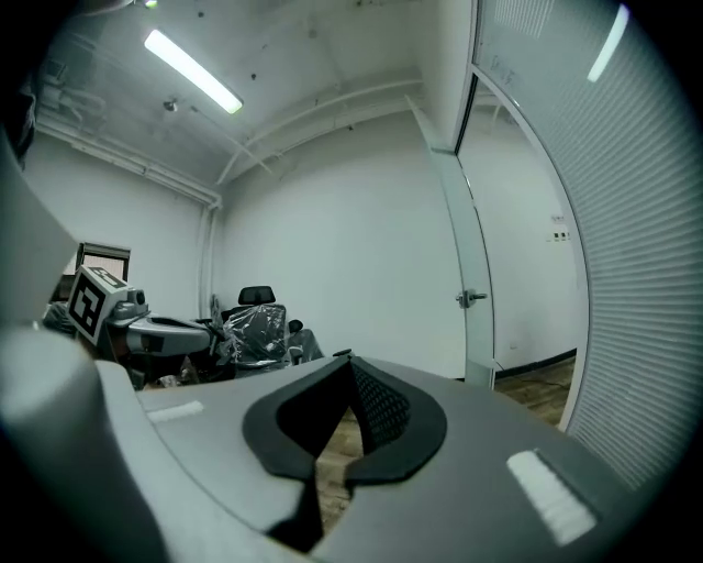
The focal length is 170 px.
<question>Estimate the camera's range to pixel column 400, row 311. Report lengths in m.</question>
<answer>1.46 m</answer>
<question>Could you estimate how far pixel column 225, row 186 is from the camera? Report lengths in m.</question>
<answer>2.42 m</answer>
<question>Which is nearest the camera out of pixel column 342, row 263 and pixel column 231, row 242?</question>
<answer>pixel column 342, row 263</answer>
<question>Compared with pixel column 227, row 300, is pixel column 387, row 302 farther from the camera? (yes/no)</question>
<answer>no</answer>
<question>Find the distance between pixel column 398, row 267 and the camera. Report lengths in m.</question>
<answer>1.50 m</answer>
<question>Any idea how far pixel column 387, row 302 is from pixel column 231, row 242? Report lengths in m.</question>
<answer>2.52 m</answer>
